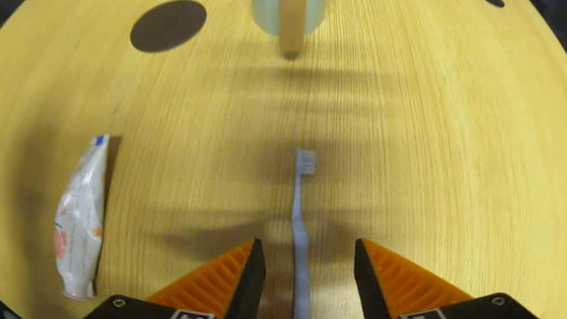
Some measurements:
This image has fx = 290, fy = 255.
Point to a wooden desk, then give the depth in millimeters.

442,154, 200 millimetres

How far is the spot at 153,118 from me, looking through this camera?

214 millimetres

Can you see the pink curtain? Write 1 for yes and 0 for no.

0

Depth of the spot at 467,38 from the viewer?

247 millimetres

